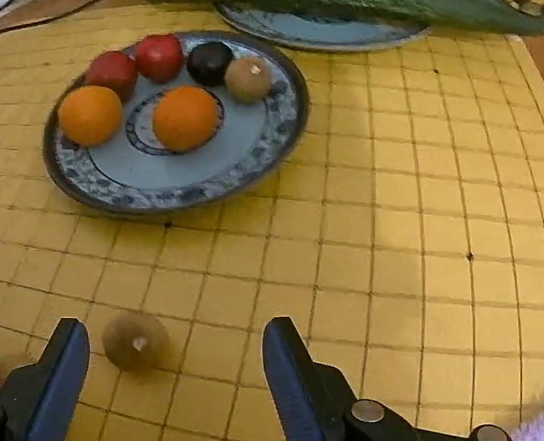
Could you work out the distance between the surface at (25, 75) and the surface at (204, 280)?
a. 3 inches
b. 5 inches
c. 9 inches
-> c
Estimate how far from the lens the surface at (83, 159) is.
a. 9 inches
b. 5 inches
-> a
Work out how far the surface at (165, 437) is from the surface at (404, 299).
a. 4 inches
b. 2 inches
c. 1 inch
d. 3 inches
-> a
